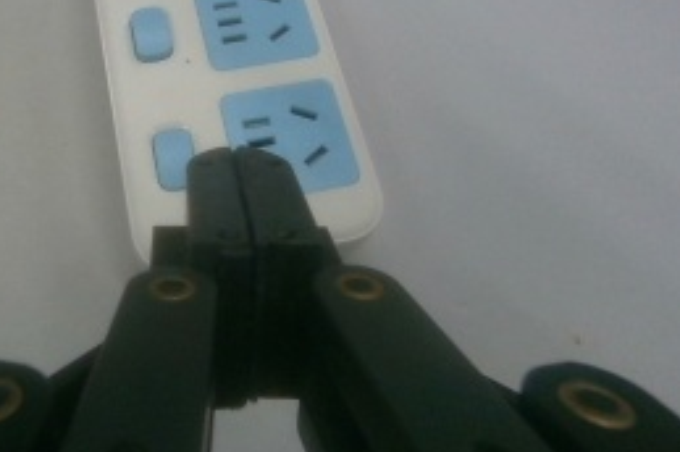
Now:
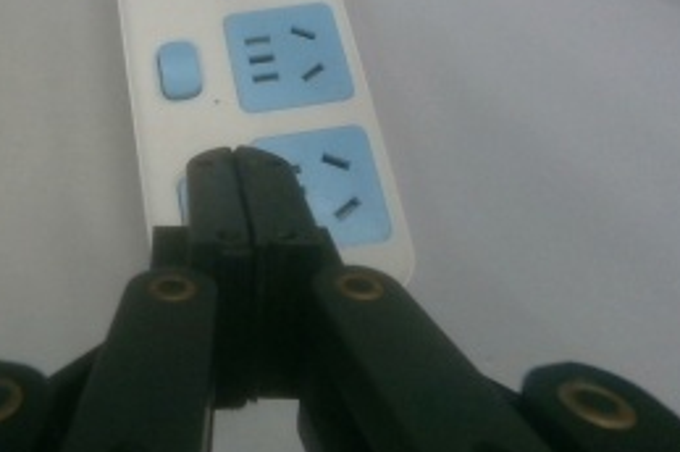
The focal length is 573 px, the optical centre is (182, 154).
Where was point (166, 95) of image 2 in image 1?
[139, 57]
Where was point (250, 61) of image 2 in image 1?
[219, 24]
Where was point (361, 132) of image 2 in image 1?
[327, 85]
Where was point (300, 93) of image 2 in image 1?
[268, 51]
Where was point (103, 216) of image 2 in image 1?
[82, 183]
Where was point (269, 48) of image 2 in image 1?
[236, 12]
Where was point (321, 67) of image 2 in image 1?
[287, 27]
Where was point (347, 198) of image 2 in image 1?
[316, 146]
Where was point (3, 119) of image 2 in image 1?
out of view
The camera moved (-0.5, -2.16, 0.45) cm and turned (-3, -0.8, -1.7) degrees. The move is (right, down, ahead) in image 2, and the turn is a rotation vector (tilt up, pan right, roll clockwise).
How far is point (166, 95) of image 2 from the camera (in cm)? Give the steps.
Match in image 1: (139, 57)
Lens distortion: small
Corrected for the turn = (139, 57) rotated by (3, 0.8, 1.7) degrees = (150, 25)
Disparity in y = 25 - 95 = -70 px
Pixels from centre = 25 - 154 = -129 px
Depth = (focal length · move down - pixels from centre · move ahead) / disparity = (573 · (-2.16) - (-129) · 0.45) / (-70) = (-1237.68 - (-58.05)) / (-70) = -1179.63 / (-70) = 16.9 cm
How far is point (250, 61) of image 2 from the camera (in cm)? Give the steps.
Match in image 1: (219, 24)
Lens distortion: small
Corrected for the turn = (219, 24) rotated by (3, 0.8, 1.7) degrees = (232, -7)
Disparity in y = -7 - 61 = -68 px
Pixels from centre = -7 - 154 = -161 px
Depth = (focal length · move down - pixels from centre · move ahead) / disparity = (573 · (-2.16) - (-161) · 0.45) / (-68) = (-1237.68 - (-72.45)) / (-68) = -1165.23 / (-68) = 17.1 cm
